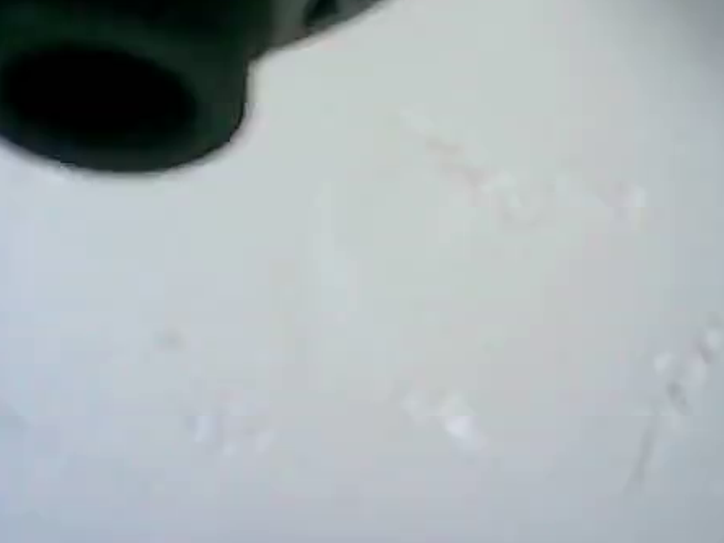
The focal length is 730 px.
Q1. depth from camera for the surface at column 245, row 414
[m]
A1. 0.254

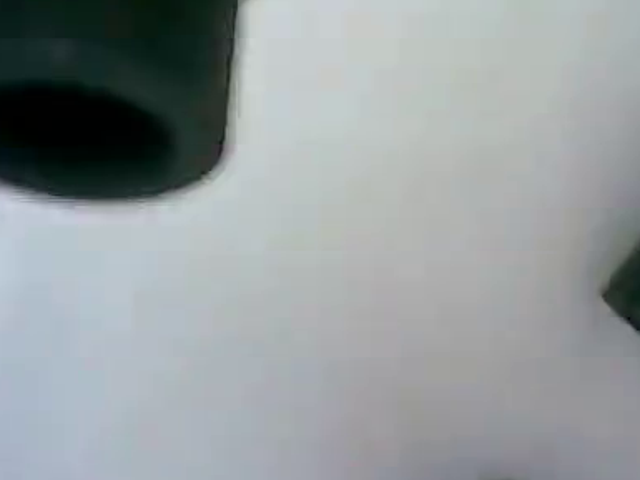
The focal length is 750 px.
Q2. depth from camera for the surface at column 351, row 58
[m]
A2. 0.234

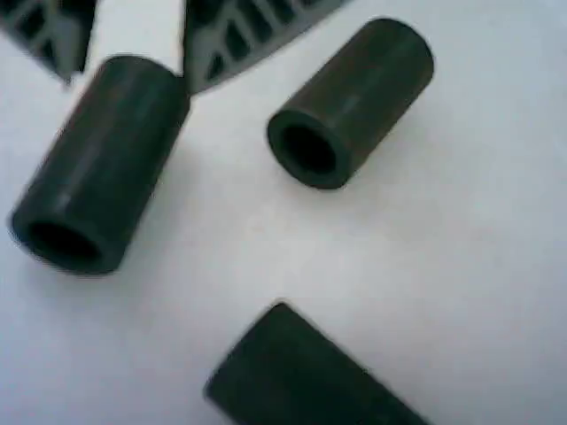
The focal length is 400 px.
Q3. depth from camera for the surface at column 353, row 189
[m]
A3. 0.174

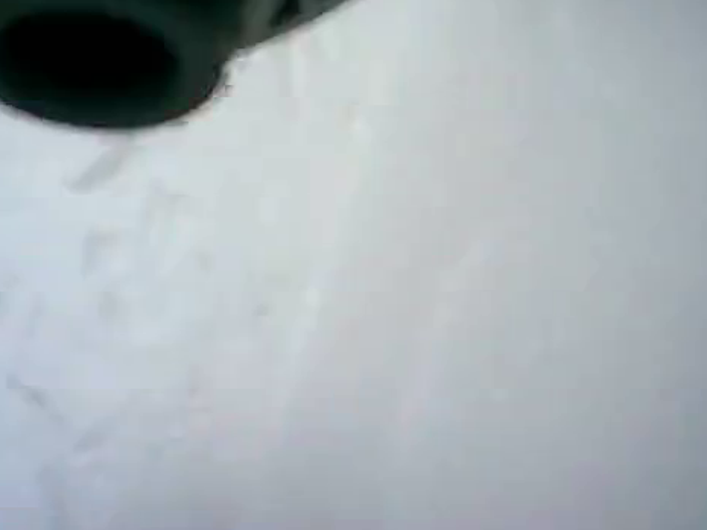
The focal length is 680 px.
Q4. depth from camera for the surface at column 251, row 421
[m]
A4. 0.234

